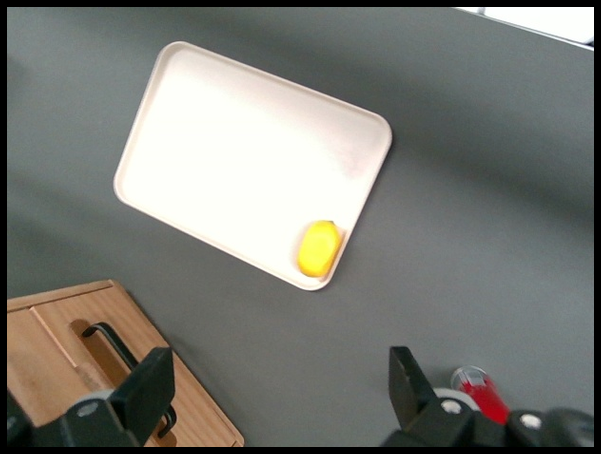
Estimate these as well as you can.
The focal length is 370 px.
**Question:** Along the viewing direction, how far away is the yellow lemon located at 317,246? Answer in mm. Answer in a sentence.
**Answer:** The distance from the camera to the yellow lemon located at 317,246 is 496 millimetres.

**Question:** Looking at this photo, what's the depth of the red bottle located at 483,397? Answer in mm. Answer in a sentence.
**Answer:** In camera coordinates, the red bottle located at 483,397 has a depth of 432 millimetres.

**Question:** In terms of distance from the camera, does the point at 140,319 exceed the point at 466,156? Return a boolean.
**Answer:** true

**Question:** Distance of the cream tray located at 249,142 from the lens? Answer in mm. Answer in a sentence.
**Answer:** The range from the camera to the cream tray located at 249,142 is 552 millimetres.

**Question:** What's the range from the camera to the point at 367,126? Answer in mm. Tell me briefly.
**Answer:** The depth of the point at 367,126 is 518 millimetres.

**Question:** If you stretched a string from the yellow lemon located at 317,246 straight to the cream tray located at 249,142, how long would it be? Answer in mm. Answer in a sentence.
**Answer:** The real-world distance between the yellow lemon located at 317,246 and the cream tray located at 249,142 is approximately 191 millimetres.

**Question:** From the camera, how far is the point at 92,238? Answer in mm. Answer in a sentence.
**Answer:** Looking through the camera, the point at 92,238 is about 613 millimetres away.

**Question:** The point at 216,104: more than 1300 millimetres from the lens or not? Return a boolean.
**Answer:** false

